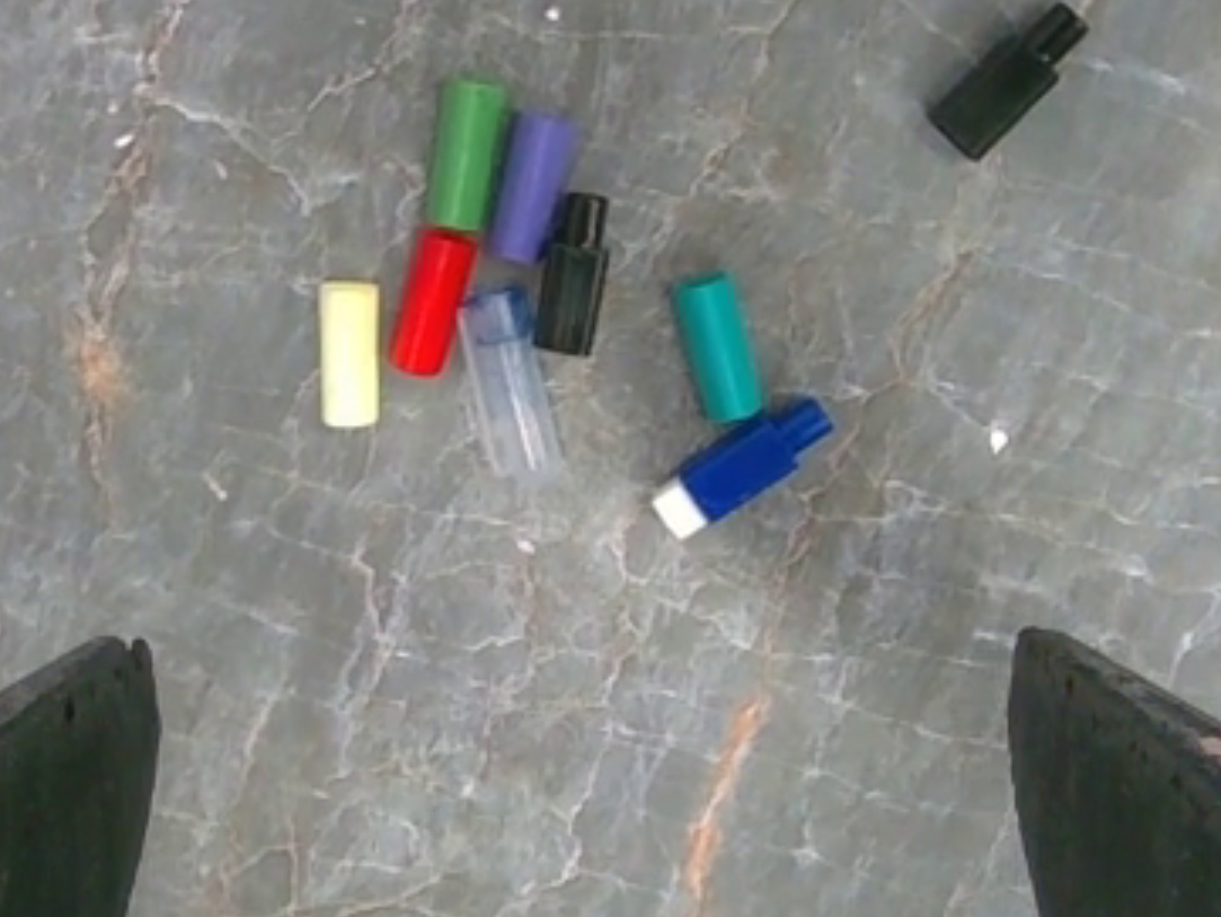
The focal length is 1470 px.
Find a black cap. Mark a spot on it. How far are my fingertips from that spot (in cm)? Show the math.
Where the fingertips would meet: at (575, 661), depth ≈ 14.9 cm
Black cap: at (1016, 76), depth ≈ 29.1 cm
Forward = object depth − fingertip depth = 29.1 − 14.9 = 14.2 cm
Right of the fingertips ≈ 8.6 cm
Down from the fingertips ≈ -9.9 cm
Straight-line distance = √(forward² + right² + down²) = √(14.2² + 8.6² + (-9.9)²) = 19.3 cm
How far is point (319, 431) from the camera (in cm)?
32.9
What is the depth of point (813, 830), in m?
0.346
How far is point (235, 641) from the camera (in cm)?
34.3
